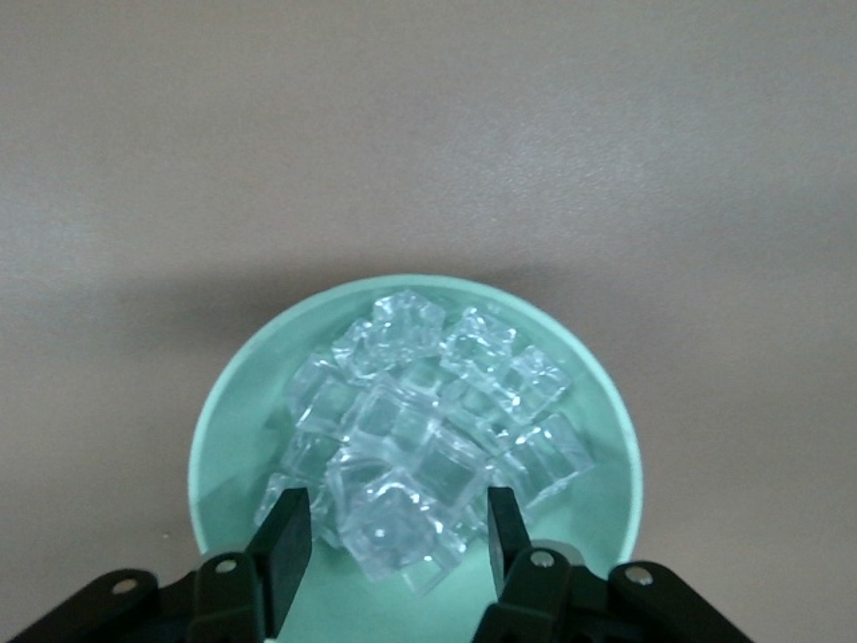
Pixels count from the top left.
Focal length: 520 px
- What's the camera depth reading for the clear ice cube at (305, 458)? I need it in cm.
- 18.0 cm
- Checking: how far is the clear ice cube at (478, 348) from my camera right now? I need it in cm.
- 16.8 cm
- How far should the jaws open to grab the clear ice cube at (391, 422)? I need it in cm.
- 2.7 cm
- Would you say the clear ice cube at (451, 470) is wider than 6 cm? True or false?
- false
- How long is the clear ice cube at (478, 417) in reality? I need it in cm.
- 2.9 cm
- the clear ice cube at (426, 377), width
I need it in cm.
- 1.4 cm
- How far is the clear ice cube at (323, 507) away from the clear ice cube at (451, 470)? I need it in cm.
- 4.7 cm
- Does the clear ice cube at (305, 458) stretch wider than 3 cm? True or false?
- false
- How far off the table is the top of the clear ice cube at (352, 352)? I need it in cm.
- 2.6 cm
